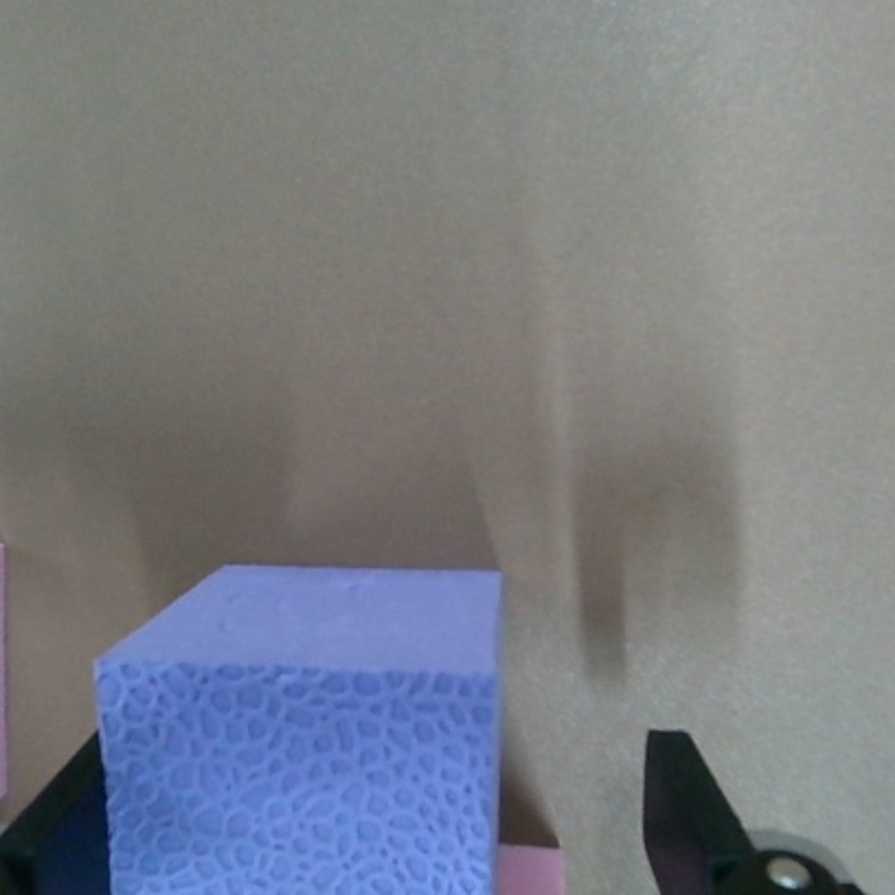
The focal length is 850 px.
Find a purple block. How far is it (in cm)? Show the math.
Pixel: (301, 716)
Endpoints: (106, 769), (496, 769)
Span in the image = 496 - 106 = 390 px
True span ≈ 5.7 cm
Distance from the camera = focal length × true span / span in the image = 850 × 5.7 / 390 = 12.4 cm
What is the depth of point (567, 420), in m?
0.17
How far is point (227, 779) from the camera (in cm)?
12.4
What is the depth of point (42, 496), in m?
0.19
